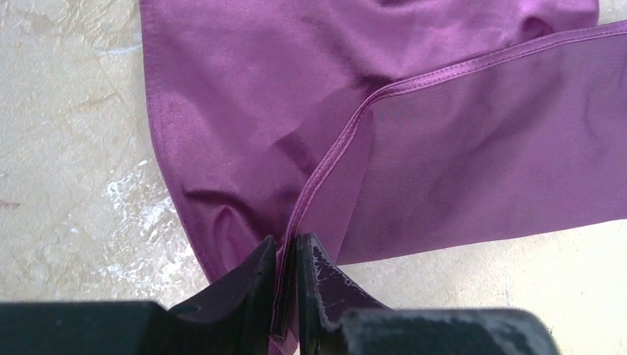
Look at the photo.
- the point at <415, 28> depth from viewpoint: 19.2 cm
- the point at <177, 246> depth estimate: 18.7 cm
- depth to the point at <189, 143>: 17.9 cm
